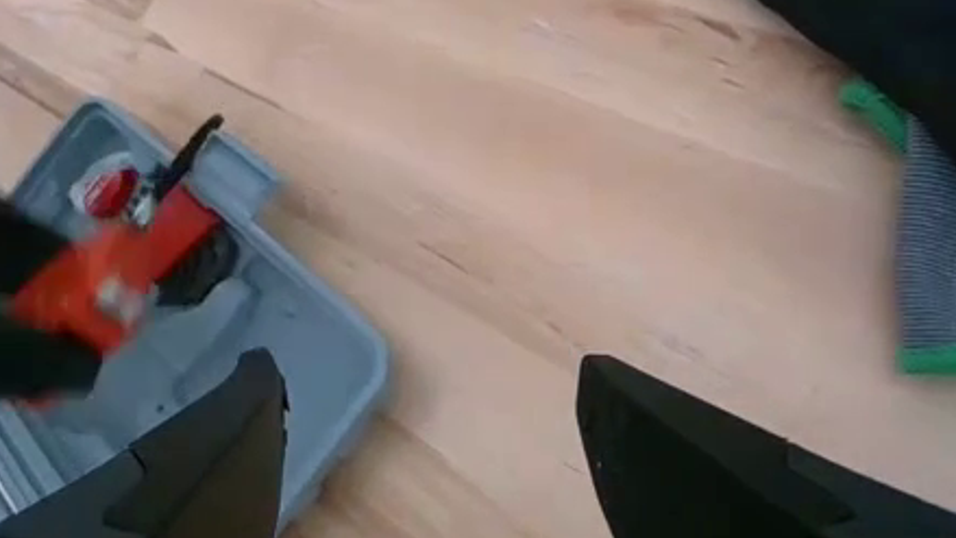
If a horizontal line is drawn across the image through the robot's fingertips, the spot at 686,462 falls below it.
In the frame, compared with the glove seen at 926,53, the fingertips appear lower.
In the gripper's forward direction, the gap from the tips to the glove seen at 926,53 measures 10 cm.
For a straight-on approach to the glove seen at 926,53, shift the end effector 14 cm right and 4 cm up.
